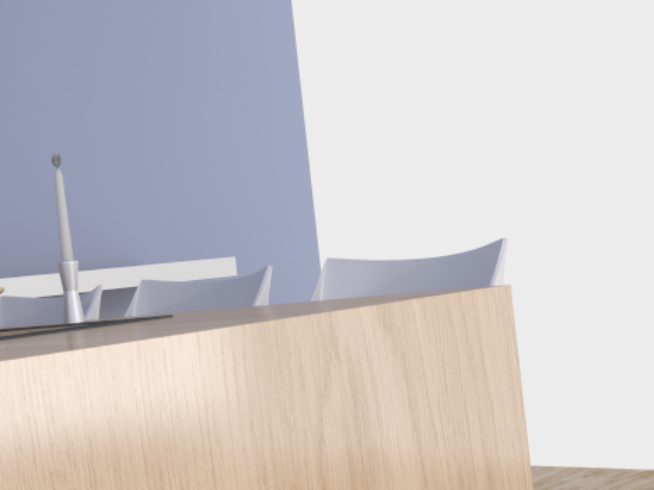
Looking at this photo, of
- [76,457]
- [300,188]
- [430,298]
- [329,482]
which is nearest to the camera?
[76,457]

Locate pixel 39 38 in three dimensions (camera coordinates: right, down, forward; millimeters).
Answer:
(-949, -682, 4118)

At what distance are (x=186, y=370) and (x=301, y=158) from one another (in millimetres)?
3595

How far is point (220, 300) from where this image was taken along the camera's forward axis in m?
2.77

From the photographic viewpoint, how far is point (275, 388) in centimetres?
151

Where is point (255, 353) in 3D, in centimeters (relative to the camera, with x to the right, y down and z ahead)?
(-9, 13, 149)

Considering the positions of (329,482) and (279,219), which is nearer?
(329,482)

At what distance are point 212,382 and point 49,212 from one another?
109 inches

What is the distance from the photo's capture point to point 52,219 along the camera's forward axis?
409 centimetres

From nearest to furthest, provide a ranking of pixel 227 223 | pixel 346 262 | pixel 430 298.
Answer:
pixel 430 298, pixel 346 262, pixel 227 223

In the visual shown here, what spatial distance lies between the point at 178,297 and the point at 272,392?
4.47ft

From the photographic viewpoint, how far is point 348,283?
2.45 metres

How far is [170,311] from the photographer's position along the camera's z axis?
2842 mm

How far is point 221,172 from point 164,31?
56 centimetres

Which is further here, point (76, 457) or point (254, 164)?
point (254, 164)

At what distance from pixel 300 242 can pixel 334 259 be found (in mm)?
2457

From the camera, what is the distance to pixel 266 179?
482cm

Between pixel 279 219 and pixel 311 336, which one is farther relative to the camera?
pixel 279 219

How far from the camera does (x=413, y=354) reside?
171 cm

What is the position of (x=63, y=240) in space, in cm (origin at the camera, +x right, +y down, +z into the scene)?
(-52, -1, 247)

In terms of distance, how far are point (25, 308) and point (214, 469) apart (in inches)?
76.3

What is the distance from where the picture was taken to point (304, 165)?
4.99 metres

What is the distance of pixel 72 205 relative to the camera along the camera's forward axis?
415 cm
